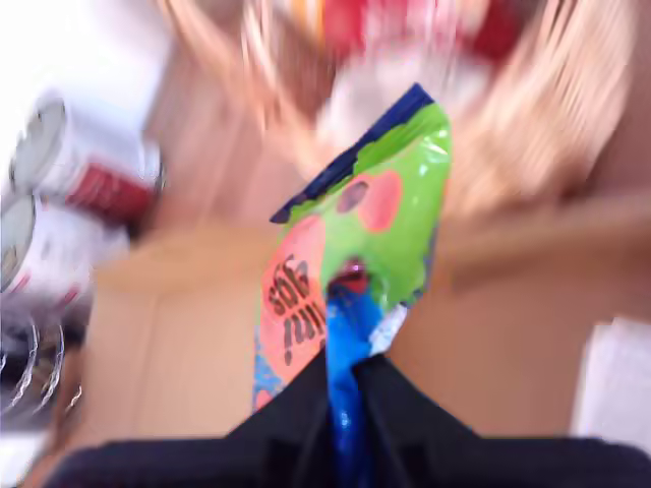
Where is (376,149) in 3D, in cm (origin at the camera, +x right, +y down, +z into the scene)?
(1.3, -2.9, 13.1)

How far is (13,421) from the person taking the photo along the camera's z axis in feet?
1.505

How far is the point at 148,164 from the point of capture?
52.2cm

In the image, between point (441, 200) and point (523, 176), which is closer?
point (441, 200)

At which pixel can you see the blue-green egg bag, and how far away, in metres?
[356, 244], 0.116 metres

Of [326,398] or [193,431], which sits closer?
[326,398]

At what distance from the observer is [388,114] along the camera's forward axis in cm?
13.0

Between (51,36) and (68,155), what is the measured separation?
0.156 meters

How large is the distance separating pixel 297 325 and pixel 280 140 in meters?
0.144

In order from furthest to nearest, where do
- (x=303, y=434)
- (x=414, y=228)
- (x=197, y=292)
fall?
(x=197, y=292), (x=414, y=228), (x=303, y=434)

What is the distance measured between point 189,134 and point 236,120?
0.079m

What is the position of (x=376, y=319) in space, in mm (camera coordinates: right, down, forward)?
(11, 17, 110)

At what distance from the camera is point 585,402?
0.238 meters

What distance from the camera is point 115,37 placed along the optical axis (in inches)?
21.94

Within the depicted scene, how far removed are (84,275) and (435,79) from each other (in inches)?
15.60

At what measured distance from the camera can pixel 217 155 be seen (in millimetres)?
489

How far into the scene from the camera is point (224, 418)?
304mm

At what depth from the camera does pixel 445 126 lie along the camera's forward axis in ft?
0.380
